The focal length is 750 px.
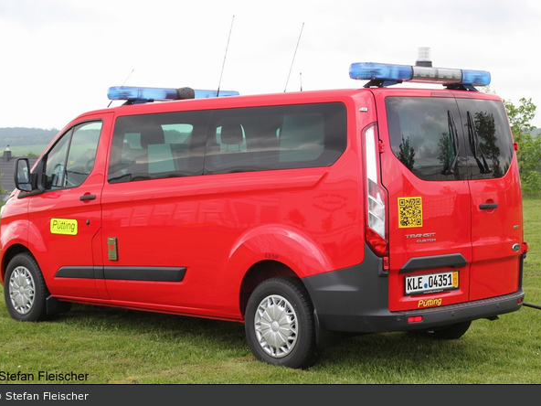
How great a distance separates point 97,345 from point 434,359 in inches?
113

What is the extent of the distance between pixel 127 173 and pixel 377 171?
2608 mm

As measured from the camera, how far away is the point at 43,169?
767cm

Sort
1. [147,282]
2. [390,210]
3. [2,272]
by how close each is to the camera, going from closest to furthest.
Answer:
[390,210] < [147,282] < [2,272]

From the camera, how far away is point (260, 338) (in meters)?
5.78

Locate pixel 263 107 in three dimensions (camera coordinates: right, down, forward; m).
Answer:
(-0.05, -0.75, 5.89)

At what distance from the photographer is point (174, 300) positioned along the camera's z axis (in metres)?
6.49

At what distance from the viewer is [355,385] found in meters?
5.13

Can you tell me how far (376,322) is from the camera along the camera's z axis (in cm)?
516

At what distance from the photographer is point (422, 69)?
583 centimetres

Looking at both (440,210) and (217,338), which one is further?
(217,338)

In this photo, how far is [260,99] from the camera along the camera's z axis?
19.4 feet

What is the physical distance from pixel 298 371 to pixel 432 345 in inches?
64.4

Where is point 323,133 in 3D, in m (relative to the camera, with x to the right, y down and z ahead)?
(0.39, -0.50, 5.46)

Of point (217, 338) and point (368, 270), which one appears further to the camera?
point (217, 338)

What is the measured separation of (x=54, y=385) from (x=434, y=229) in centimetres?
289

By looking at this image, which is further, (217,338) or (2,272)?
(2,272)

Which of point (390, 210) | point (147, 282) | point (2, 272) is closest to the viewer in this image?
point (390, 210)

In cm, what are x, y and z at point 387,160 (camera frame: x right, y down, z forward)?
(81, -29, 518)

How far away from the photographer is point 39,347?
651 cm

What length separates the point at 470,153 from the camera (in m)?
5.66

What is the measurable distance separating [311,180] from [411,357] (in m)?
1.78

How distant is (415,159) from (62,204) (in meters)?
3.67
